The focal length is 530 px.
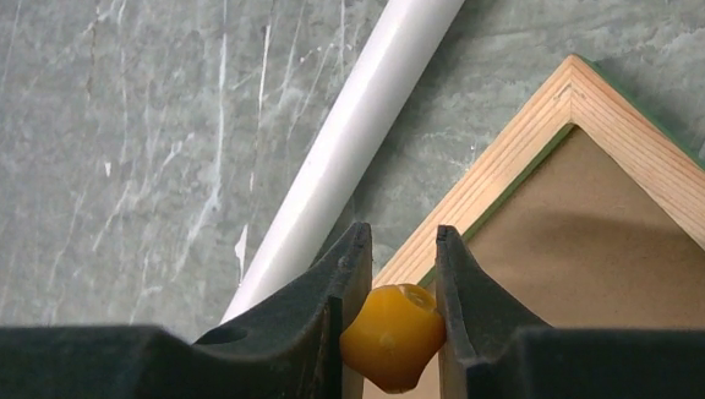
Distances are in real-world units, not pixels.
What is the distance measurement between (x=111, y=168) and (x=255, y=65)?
184 millimetres

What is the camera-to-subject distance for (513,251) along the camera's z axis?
0.184m

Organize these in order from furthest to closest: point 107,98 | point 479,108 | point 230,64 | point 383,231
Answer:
1. point 107,98
2. point 230,64
3. point 383,231
4. point 479,108

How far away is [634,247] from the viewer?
0.506 ft

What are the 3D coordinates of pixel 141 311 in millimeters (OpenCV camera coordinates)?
(-145, 77, 398)

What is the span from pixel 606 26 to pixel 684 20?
0.024 meters

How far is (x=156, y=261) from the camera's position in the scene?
0.382 m

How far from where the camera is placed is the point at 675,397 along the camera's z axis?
30mm

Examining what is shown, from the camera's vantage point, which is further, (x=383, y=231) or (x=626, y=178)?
(x=383, y=231)

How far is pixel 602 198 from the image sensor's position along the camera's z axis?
161mm

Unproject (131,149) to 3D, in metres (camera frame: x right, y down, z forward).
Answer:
(-0.157, -0.036, 0.404)

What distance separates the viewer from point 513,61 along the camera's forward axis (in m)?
0.190

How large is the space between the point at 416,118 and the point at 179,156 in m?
0.192

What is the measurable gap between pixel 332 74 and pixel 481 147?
0.092 metres

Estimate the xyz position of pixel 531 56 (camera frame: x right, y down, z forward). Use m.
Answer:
(0.066, -0.052, 0.185)

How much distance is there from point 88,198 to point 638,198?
42.4 cm

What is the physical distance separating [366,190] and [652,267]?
12.8 centimetres

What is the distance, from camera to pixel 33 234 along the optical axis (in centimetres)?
54.5

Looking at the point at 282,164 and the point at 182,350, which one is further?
the point at 282,164

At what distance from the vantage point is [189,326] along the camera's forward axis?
35.3 cm

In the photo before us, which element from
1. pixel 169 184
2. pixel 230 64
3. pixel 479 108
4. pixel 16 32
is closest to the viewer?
pixel 479 108

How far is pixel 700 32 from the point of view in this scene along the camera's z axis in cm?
14.5

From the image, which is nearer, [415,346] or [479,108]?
[415,346]
